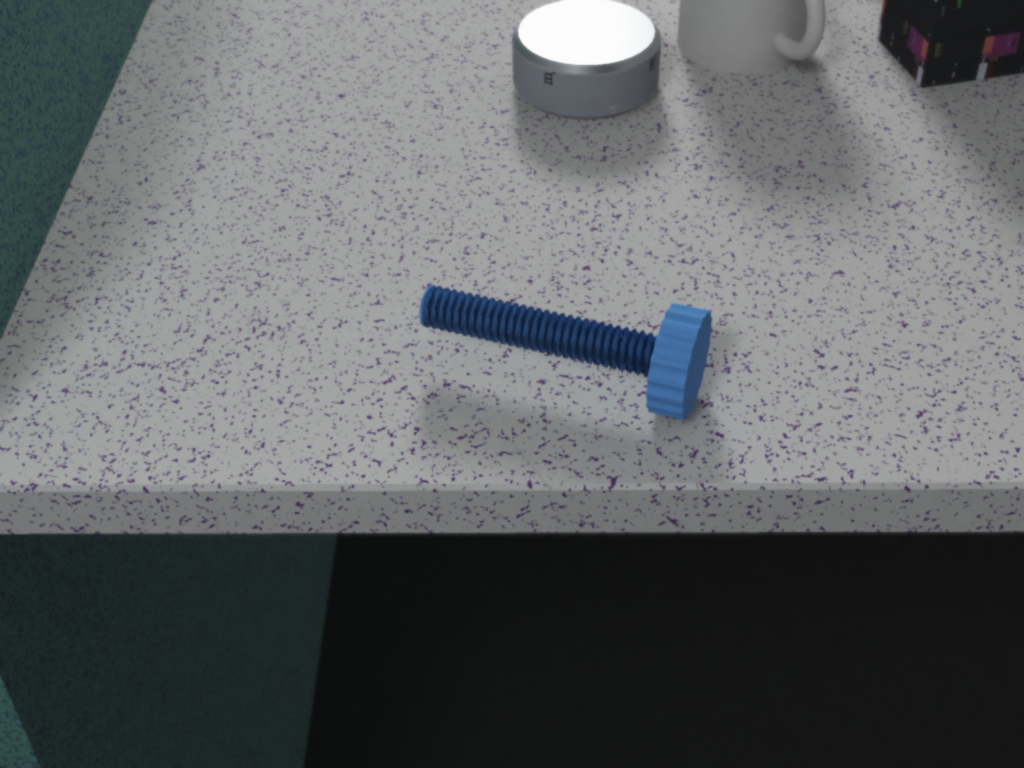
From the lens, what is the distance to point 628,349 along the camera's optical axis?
59.0 centimetres

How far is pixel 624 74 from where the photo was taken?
0.77 m

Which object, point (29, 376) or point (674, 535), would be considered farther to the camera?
point (674, 535)

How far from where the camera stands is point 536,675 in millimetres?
1533

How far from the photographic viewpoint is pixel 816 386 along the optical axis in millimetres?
615

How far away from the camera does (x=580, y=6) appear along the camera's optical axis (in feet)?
2.67

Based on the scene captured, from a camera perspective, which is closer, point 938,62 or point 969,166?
point 969,166

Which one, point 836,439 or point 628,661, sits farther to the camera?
point 628,661

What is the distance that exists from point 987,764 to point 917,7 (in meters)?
0.93

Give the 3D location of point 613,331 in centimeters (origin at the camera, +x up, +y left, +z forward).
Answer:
(2.3, -4.4, 59.6)

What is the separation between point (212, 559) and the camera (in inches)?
41.79

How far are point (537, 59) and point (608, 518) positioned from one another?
0.30 m

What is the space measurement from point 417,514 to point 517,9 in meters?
0.42

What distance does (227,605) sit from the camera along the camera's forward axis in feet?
3.64

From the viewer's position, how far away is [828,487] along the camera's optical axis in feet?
1.87

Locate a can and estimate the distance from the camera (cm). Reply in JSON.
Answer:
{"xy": [586, 59], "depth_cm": 76.6}

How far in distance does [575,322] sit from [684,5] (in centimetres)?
30.7

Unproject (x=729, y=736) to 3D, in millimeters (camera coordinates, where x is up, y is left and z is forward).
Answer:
(-373, -230, 1470)
